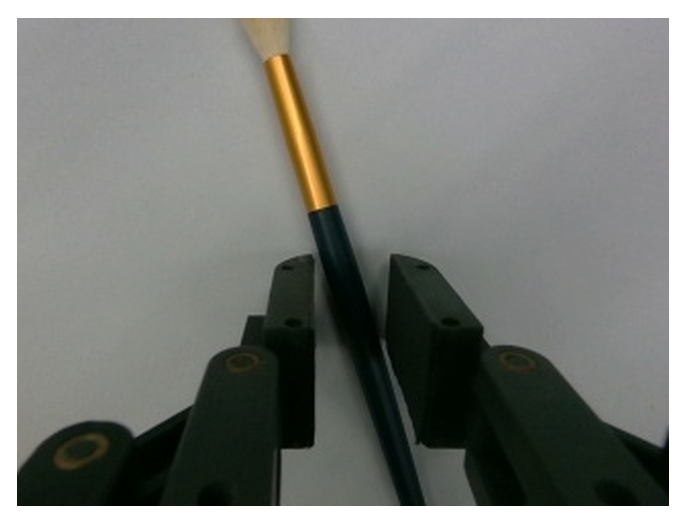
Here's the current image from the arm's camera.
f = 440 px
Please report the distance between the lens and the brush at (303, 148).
The brush at (303, 148) sits about 107 millimetres away.
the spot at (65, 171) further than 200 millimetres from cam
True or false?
False.
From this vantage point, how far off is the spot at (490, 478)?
The spot at (490, 478) sits about 68 millimetres away.
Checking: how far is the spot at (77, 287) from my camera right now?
Depth: 111 millimetres.
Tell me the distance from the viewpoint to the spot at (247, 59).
Estimated at 108 millimetres.
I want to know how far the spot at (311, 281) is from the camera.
Maybe 85 millimetres.
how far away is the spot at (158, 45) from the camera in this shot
Looks like 106 millimetres.
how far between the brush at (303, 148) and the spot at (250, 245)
About 28 millimetres, straight-line.
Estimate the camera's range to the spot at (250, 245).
Somewhere near 113 millimetres.
